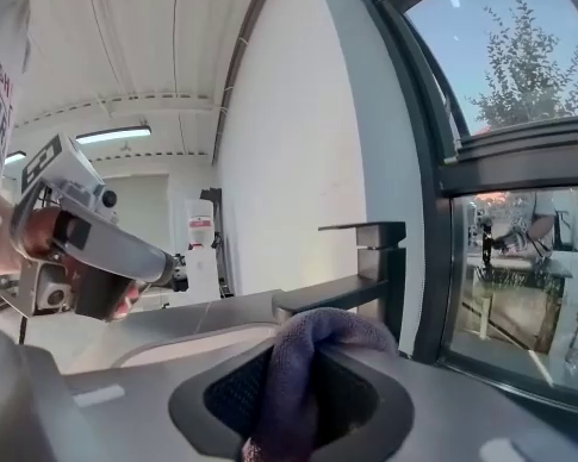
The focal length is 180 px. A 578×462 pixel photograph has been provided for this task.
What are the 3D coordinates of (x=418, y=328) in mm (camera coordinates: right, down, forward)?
(347, 253, 371)

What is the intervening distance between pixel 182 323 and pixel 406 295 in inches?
20.54

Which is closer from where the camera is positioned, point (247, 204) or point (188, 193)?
point (247, 204)

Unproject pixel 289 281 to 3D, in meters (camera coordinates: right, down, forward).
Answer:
(-0.001, 0.175, 0.606)

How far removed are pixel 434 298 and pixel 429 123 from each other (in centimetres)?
47.6

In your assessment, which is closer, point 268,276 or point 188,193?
point 268,276

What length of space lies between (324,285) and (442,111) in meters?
0.57

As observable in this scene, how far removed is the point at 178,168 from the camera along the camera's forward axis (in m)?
3.74

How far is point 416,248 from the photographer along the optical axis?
0.36m

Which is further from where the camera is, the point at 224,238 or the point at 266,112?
the point at 224,238

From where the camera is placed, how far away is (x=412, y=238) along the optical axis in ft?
1.18

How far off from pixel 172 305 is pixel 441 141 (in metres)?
2.33

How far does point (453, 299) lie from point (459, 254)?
0.15 meters

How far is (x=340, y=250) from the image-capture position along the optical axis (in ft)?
1.18

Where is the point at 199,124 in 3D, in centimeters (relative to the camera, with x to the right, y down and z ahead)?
(-155.1, -188.1, 278.7)

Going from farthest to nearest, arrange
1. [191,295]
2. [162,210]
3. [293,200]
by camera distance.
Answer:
[162,210] → [191,295] → [293,200]

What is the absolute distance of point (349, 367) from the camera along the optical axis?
0.199 ft

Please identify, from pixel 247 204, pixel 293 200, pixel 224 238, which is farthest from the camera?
pixel 224 238

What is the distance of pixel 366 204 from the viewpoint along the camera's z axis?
0.974ft

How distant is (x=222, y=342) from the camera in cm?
28.7

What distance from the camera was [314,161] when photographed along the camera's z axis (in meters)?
0.44

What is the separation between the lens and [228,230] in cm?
221.4

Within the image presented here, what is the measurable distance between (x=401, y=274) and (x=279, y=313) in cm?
13.7
